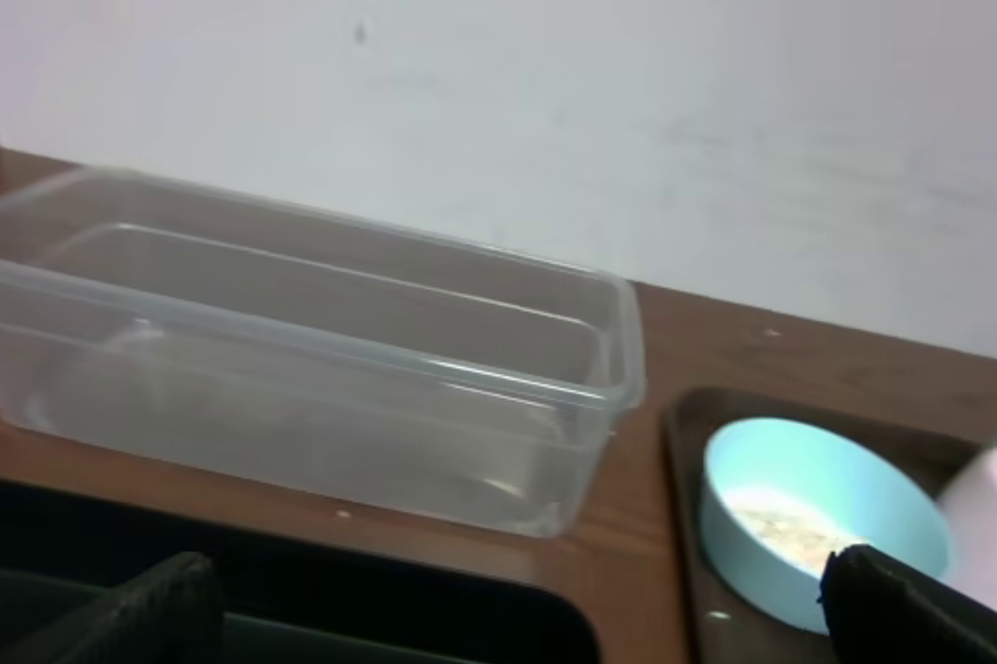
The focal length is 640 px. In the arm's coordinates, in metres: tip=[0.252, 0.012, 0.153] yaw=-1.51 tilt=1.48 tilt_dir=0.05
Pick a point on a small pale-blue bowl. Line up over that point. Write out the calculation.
Small pale-blue bowl: pixel (781, 454)
Where the gripper would land: below the picture
Error right in the picture: about 0.180 m
Error up in the picture: about 0.223 m
Picture right, in the arm's axes = (cos(yaw), sin(yaw)) = (cos(-1.51), sin(-1.51)) = (0.061, -0.998)
Picture up, in the arm's axes = (-sin(yaw), cos(yaw)) = (0.998, 0.061)
Move = error right * picture right + error up * picture up = 0.180 * (0.061, -0.998) + 0.223 * (0.998, 0.061) = (0.234, -0.166) m
Goal = tip + move = (0.252, 0.012) + (0.234, -0.166) = (0.486, -0.154) m
Length of the move = sqrt(0.234^2 + (-0.166)^2) = 0.287 m
Lined up to begin with (within 0.02 m)? 0.287 >= 0.02, so no
